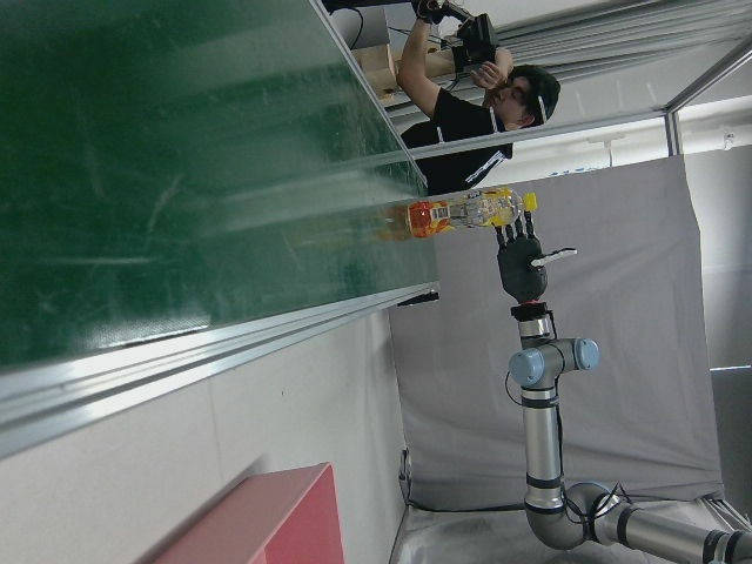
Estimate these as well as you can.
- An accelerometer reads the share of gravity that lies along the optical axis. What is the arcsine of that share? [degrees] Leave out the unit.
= 10
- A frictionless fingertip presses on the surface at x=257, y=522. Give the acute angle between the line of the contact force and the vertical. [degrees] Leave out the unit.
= 86
